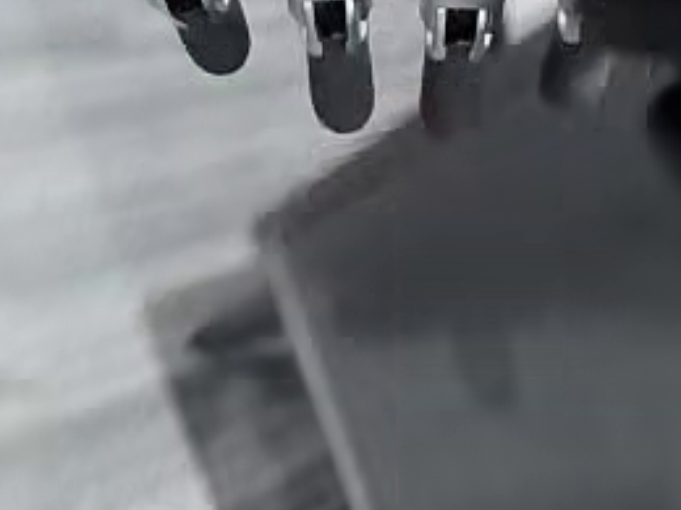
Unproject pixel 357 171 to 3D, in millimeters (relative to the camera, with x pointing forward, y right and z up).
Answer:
(457, 10, 47)

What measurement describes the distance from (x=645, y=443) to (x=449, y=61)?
214mm

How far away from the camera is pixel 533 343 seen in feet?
1.20

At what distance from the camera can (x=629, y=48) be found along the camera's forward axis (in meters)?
0.09

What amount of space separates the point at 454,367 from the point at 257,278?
301mm

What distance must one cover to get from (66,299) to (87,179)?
0.09 metres

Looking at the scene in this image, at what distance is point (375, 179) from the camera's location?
438mm

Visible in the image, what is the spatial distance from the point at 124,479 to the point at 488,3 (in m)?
0.55

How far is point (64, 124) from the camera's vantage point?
64.3cm

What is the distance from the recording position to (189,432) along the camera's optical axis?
65.7 cm

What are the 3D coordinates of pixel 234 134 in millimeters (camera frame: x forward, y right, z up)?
(697, -88, 102)

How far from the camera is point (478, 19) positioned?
16.7cm

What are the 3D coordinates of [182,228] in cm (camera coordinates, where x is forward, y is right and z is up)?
(67.1, -12.5, 2.2)

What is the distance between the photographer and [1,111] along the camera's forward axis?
24.72 inches

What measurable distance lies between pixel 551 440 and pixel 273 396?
350 millimetres

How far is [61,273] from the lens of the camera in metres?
0.63

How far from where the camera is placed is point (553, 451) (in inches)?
14.72
